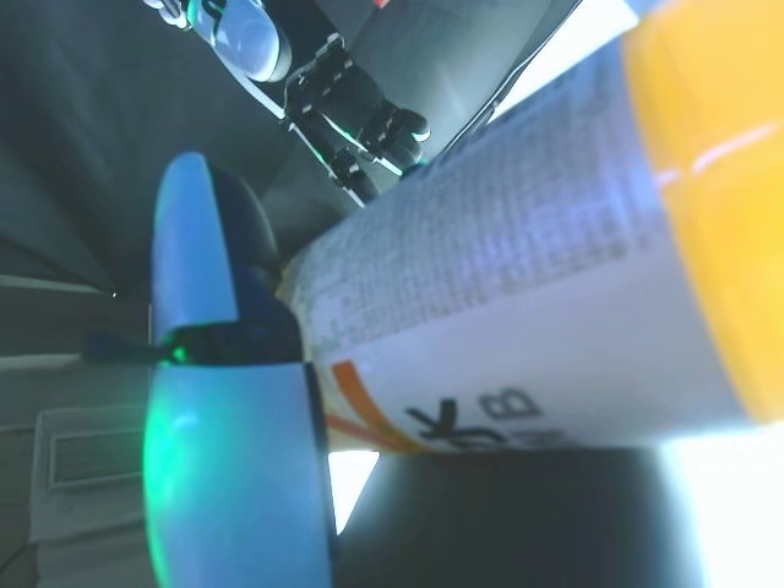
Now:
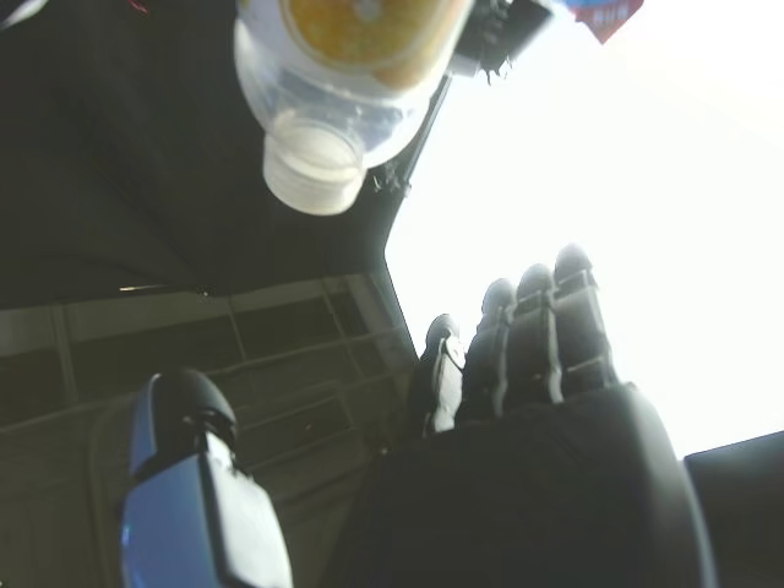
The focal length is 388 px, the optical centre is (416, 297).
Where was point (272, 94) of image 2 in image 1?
moved
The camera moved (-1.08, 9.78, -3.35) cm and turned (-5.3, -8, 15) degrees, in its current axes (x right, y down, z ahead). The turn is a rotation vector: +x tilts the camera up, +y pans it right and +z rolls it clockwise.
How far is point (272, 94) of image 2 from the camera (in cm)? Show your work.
In image 1: it moved, so can't triangulate
Depth by eye ≈ 11.5 cm
